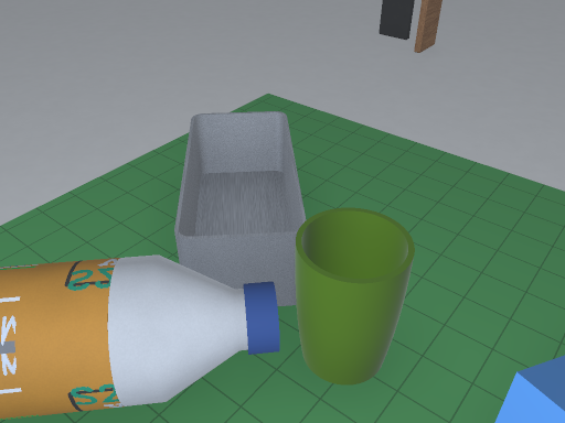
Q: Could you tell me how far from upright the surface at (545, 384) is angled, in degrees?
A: 66
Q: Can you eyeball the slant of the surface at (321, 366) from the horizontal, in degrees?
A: 83
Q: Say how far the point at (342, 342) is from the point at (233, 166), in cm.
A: 19.1
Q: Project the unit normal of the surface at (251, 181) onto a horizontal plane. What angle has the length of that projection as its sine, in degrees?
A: 0
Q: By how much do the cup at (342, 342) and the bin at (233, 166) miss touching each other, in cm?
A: 1.3
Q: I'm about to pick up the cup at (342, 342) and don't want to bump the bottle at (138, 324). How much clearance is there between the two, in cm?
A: 0.9
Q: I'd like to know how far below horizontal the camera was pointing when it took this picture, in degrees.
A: 36
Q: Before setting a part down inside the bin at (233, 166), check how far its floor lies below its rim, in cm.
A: 4.6
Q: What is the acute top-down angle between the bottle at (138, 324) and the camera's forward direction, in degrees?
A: 83
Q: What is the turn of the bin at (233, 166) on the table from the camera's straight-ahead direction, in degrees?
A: 4
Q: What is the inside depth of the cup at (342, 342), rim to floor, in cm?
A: 6.0
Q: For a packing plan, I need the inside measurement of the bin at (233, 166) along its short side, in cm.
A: 5.9
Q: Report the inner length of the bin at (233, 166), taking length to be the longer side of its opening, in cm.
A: 12.9
